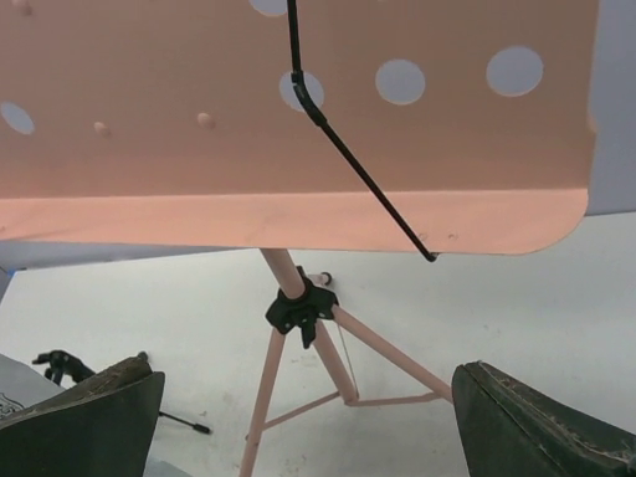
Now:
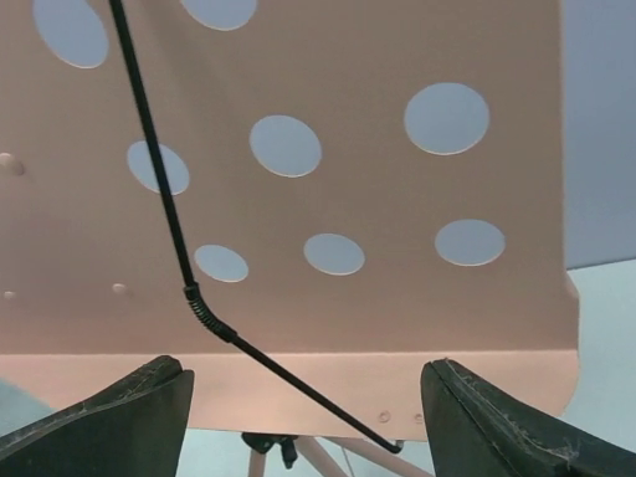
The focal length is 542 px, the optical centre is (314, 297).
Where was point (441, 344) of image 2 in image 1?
[474, 182]
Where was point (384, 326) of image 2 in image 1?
[429, 160]
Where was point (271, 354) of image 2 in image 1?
[324, 193]
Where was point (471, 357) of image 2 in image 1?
[498, 194]
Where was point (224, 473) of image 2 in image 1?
[232, 377]
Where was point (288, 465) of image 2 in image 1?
[306, 344]
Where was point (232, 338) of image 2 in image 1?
[324, 125]
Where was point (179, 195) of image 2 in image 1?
[281, 17]
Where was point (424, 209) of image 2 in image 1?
[483, 36]
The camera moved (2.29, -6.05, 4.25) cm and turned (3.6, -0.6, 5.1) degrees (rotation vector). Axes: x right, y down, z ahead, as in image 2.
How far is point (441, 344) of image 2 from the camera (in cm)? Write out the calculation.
Same point in image 1: (474, 182)
Lens distortion: small
With the camera's turn undone = (474, 182) rotated by (-3.6, 0.6, -5.1) degrees = (469, 203)
Shift in y = 203 − 344 = -141 px
Pixels from centre = 203 − 297 = -94 px
Depth = (focal length × move down − pixels from centre × move ahead) ÷ shift = (542 × (-6.05) − (-94) × 4.25) ÷ (-141) = (-3279.1 − (-399.5)) ÷ (-141) = -2879.6 ÷ (-141) = 20.4 cm
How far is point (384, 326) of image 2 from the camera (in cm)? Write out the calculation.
Same point in image 1: (429, 160)
Lens distortion: small
With the camera's turn undone = (429, 160) rotated by (-3.6, 0.6, -5.1) degrees = (422, 186)
Shift in y = 186 − 326 = -140 px
Pixels from centre = 186 − 297 = -111 px
Depth = (focal length × move down − pixels from centre × move ahead) ÷ shift = (542 × (-6.05) − (-111) × 4.25) ÷ (-140) = (-3279.1 − (-471.75)) ÷ (-140) = -2807.35 ÷ (-140) = 20.1 cm
